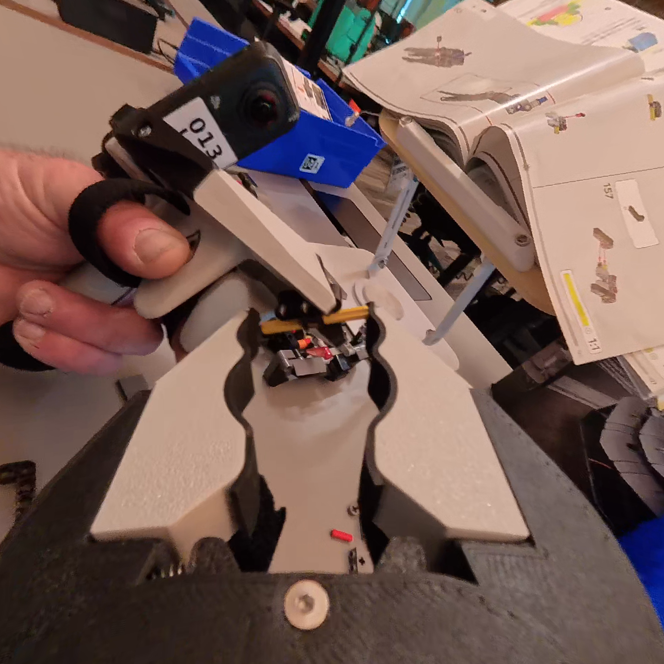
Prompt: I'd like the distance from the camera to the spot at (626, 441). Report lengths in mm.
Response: Close to 382 millimetres.

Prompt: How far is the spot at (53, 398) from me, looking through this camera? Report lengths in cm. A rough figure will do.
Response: Somewhere near 21 centimetres.

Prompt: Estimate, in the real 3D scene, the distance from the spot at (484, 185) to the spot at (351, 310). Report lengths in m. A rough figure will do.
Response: Close to 0.28 metres.

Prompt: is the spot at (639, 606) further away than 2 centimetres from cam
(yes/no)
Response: yes

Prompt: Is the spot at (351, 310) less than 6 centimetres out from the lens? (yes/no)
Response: no

